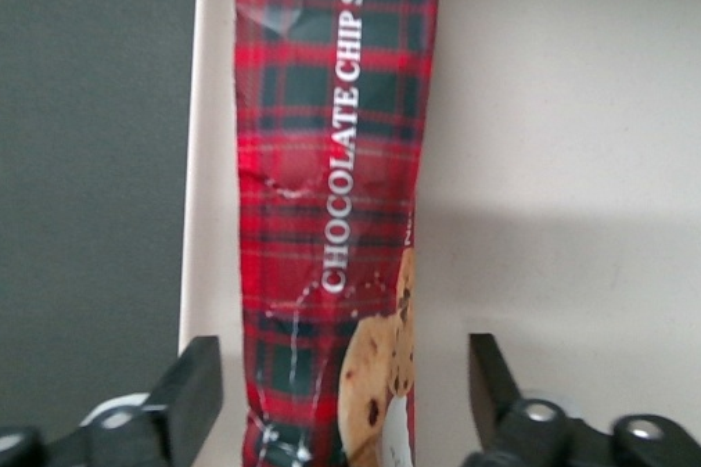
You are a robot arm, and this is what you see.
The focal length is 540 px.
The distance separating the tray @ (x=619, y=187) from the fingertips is 11cm.
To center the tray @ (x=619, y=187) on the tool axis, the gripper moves 9cm right and 4cm up.
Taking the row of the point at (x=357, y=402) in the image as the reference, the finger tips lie above it.
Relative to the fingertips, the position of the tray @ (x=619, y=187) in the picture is higher.
